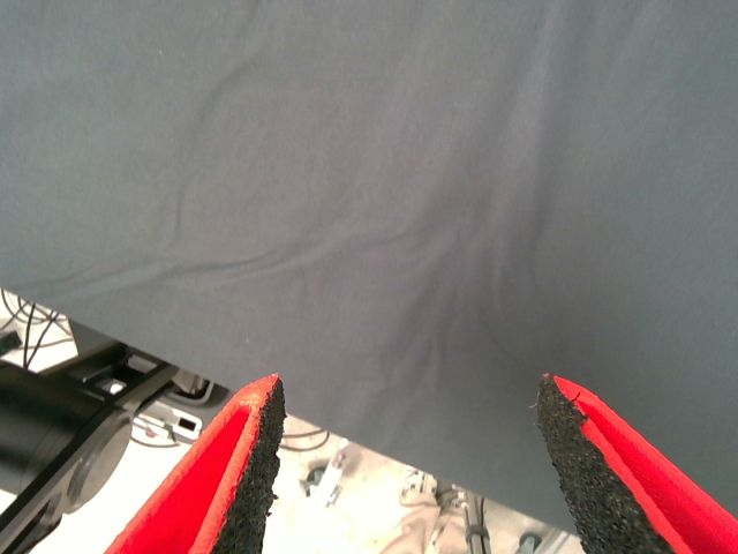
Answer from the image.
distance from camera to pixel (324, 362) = 27.5 cm
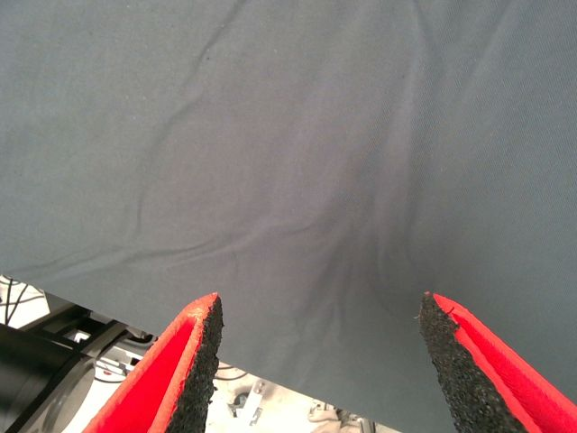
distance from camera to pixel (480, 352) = 7.4 cm
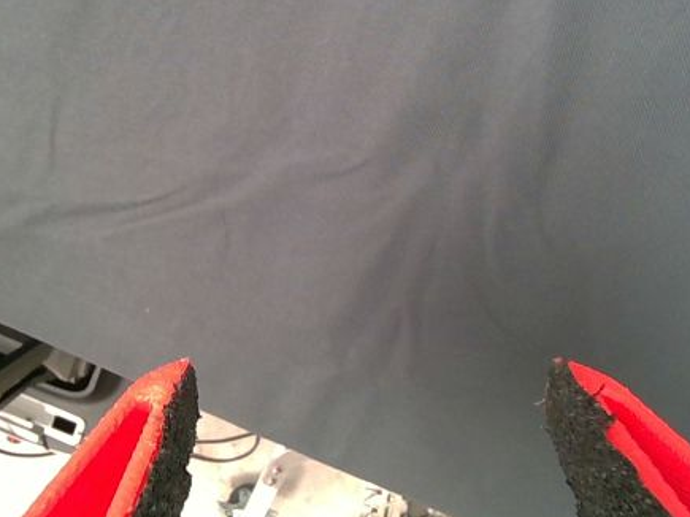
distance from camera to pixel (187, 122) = 23.8 cm
